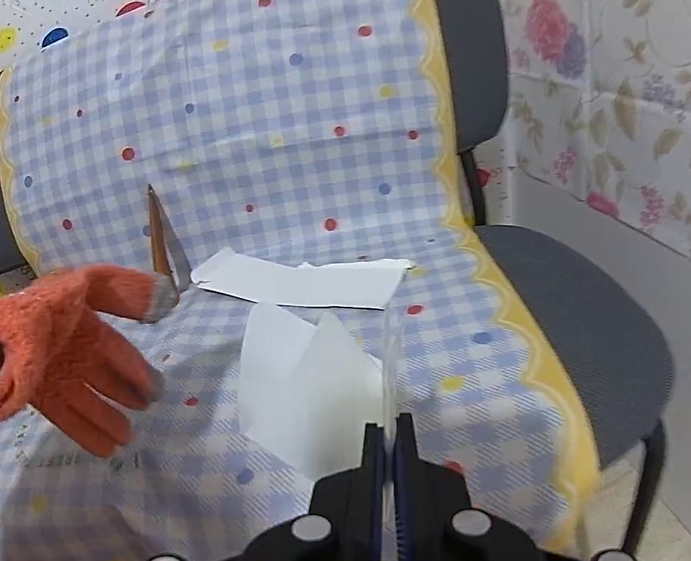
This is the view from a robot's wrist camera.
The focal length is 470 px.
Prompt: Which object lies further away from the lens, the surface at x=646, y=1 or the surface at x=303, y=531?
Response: the surface at x=646, y=1

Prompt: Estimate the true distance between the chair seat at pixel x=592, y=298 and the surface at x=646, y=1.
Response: 40.0 cm

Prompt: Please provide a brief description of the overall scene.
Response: A patterned cloth with a yellow scalloped border covers dark grey seating, and pieces of white paper lie upon it. A hand in an orange glove enters from the left near a slender, pointed brown object, while dark gripper jaws extend from the bottom of the view. A wall with a floral design is visible on the right.

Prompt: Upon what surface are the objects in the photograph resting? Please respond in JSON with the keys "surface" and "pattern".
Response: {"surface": "cloth draped over chairs", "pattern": "blue and white checks with coloured dots"}

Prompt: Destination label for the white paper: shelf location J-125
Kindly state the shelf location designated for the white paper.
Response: J-125

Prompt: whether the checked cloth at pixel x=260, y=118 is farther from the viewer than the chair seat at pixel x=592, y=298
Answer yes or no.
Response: yes

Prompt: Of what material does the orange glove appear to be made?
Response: Knitted fabric or yarn

